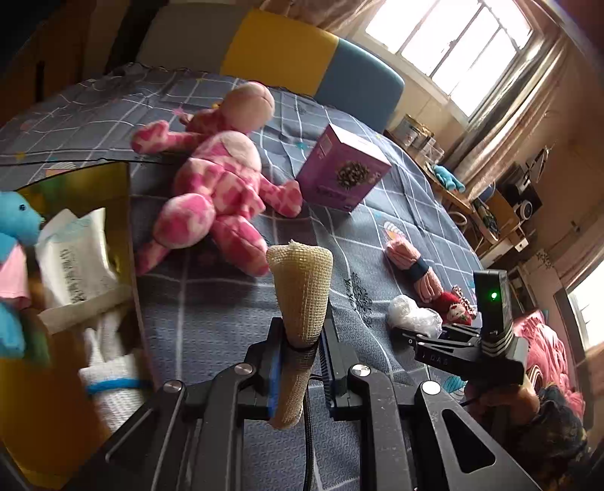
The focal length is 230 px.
### Tell me how far into the scene point (334, 102) sits, measured from the camera.
751mm.

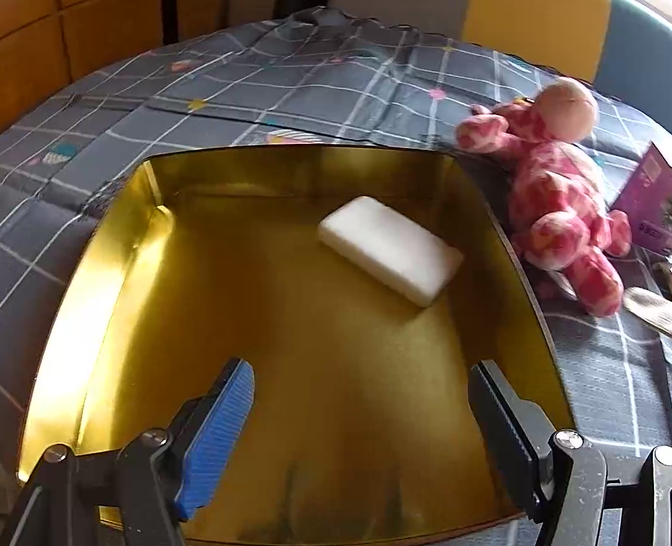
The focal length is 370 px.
### Tell me how far into the scene the purple carton @ (665, 201) sits, measured from the camera.
282mm.

